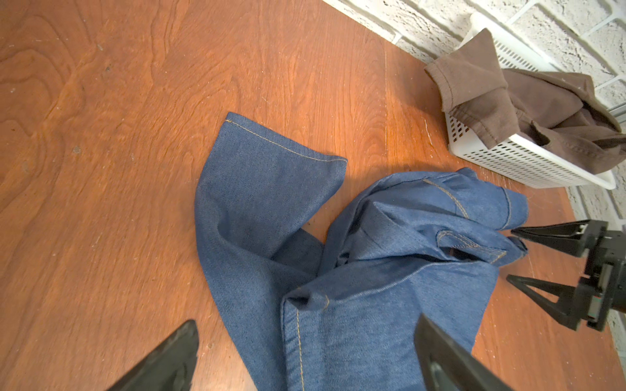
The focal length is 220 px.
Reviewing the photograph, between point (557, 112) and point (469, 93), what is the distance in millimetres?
337

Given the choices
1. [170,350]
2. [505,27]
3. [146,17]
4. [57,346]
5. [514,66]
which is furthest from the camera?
[514,66]

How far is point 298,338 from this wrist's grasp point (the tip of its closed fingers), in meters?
0.119

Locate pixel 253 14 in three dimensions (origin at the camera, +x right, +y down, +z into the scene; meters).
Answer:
(-0.083, -0.268, 0.336)

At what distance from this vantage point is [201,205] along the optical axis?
0.748ft

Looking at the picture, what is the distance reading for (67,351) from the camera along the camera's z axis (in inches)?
6.44

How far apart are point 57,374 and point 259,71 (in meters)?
0.345

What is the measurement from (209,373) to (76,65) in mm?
311

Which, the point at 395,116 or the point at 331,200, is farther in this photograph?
the point at 395,116

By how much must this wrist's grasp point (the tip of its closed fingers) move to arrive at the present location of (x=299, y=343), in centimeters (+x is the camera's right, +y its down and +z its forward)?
(-0.7, 6.7, 10.0)

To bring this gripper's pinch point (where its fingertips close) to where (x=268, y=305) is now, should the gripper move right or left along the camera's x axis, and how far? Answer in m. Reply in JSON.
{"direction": "left", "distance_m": 0.039}

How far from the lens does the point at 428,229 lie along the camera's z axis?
266mm

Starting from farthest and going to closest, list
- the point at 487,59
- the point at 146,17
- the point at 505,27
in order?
1. the point at 505,27
2. the point at 487,59
3. the point at 146,17

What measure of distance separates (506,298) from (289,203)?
40.6 cm

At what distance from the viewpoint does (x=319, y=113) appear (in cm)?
32.8

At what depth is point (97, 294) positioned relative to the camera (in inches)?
7.06

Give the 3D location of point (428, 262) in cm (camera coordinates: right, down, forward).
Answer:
(13.7, 6.5, 24.9)

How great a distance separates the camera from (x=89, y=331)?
0.171 m

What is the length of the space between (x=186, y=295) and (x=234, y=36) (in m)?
0.318

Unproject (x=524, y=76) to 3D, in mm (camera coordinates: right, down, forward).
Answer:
(450, -243, 454)

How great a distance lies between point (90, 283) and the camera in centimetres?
18.0

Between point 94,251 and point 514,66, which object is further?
point 514,66

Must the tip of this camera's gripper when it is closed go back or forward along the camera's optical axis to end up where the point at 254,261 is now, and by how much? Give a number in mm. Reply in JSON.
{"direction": "forward", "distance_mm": 131}

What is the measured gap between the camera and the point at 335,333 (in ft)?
0.653

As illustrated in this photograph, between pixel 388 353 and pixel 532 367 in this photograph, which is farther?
pixel 532 367

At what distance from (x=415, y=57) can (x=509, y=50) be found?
0.173 meters

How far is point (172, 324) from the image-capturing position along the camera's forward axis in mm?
192
